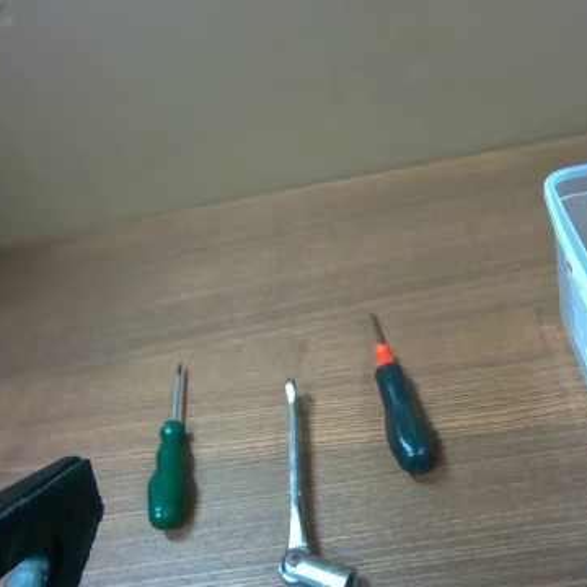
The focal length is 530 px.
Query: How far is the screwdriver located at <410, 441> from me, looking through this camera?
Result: about 27.6 centimetres
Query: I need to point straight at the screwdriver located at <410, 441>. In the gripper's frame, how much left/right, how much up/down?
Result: 3.1 centimetres to the right, then 11.8 centimetres down
